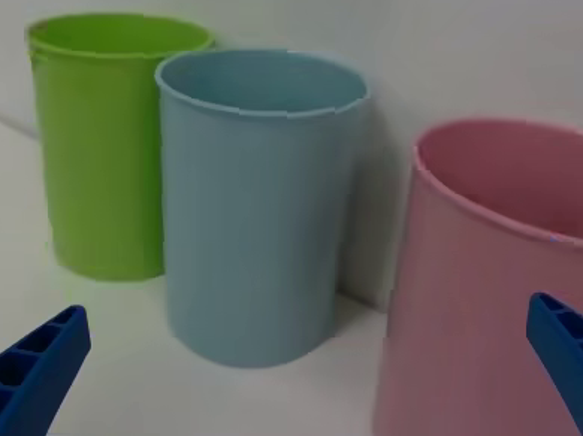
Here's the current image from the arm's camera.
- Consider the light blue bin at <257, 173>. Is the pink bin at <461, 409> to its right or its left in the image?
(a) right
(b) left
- a
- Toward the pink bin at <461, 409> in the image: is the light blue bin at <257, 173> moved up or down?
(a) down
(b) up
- a
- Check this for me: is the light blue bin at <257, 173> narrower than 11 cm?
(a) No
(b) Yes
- a
